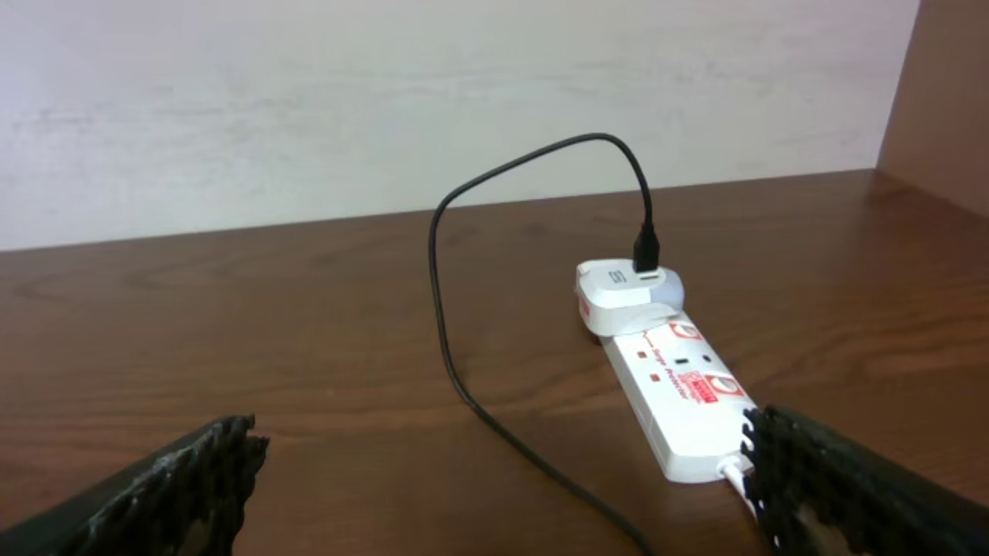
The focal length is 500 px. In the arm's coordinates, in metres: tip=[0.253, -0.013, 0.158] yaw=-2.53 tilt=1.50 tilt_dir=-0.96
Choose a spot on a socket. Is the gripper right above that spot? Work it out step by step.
Socket: at (679, 393)
Going straight down, the gripper lands: below the picture
Offset right in the picture ≈ 0.100 m
Offset up in the picture ≈ 0.157 m
Picture right, in the arm's axes = (cos(yaw), sin(yaw)) = (cos(-2.53), sin(-2.53)) = (-0.819, -0.574)
Picture up, in the arm's axes = (-sin(yaw), cos(yaw)) = (0.574, -0.819)
Move = offset right × picture right + offset up × picture up = 0.100 × (-0.819, -0.574) + 0.157 × (0.574, -0.819) = (0.008, -0.186) m
Goal = tip + move = (0.253, -0.013) + (0.008, -0.186) = (0.261, -0.199) m
Distance to move = √(0.008² + (-0.186)²) = 0.186 m
Lined up (within 0.02 m)? 0.186 ≥ 0.02, so no
